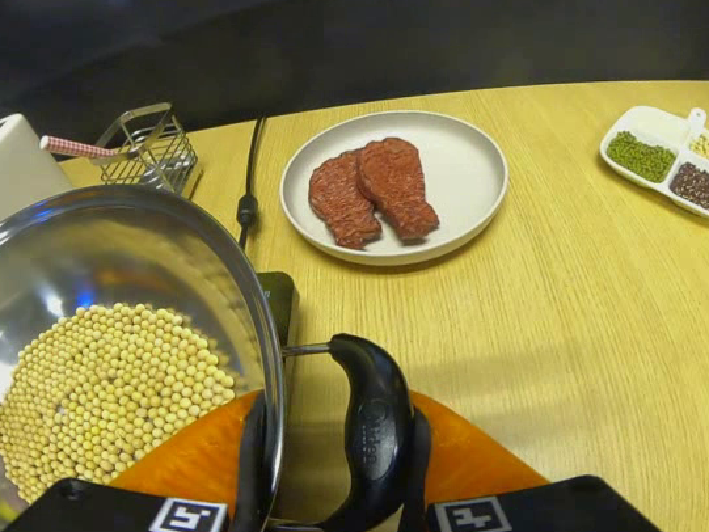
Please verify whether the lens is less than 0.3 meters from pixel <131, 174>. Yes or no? No.
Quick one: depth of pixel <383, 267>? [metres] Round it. Around 0.35 meters.
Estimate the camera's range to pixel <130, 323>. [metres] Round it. About 0.21 meters.
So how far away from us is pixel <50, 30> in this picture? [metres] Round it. Around 0.41 meters.
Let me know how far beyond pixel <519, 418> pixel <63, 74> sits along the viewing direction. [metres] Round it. 0.23 meters farther.
